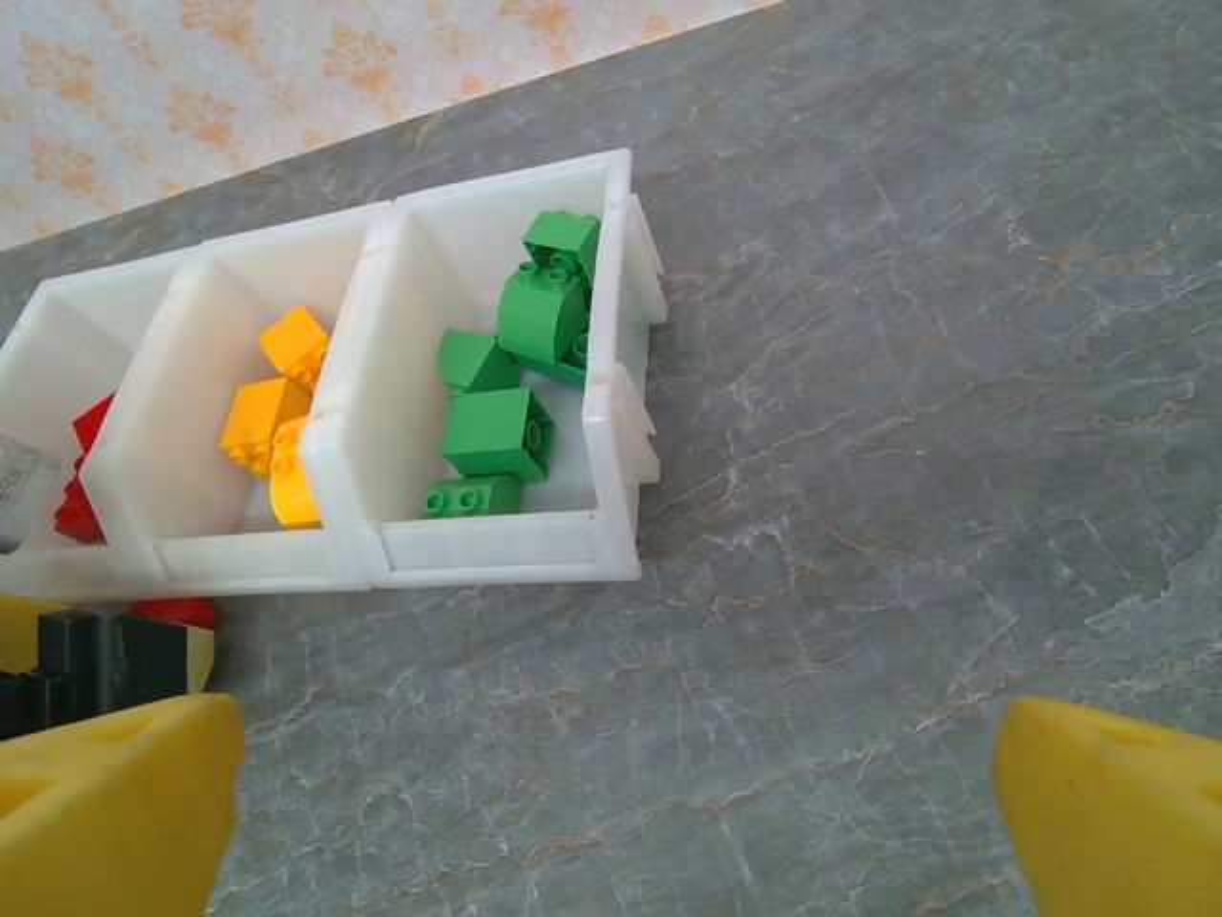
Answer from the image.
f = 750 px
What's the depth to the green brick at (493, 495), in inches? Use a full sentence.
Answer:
The z-distance from the camera to the green brick at (493, 495) is 12 inches.
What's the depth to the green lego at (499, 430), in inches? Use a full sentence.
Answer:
The z-distance from the camera to the green lego at (499, 430) is 13 inches.
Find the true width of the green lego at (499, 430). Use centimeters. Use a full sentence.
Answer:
The true width of the green lego at (499, 430) is 5 centimeters.
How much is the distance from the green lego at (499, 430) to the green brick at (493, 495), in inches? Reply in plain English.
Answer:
Straight-line distance, the green lego at (499, 430) to the green brick at (493, 495): 1 inch.
